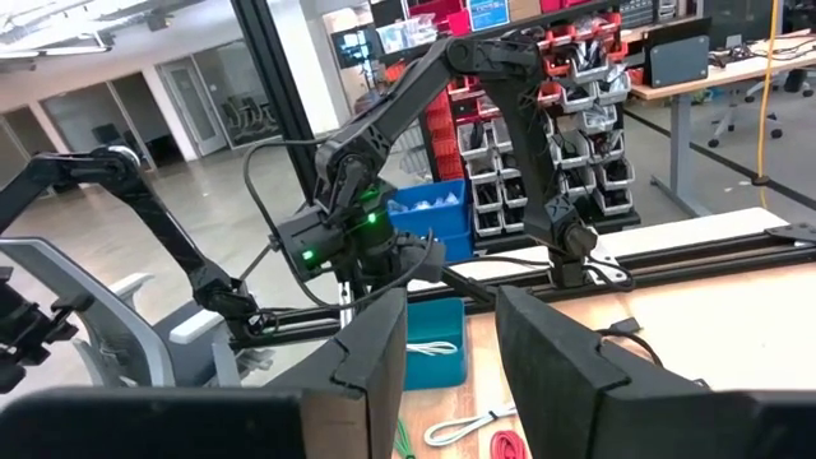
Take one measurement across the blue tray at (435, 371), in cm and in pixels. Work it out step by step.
True span ≈ 14.1 cm
Edges: (436, 300), (436, 388)
Span in pixels = 388 − 300 = 88 px
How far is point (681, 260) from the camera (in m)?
0.68
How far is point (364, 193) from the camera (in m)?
0.48
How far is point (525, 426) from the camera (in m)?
0.09
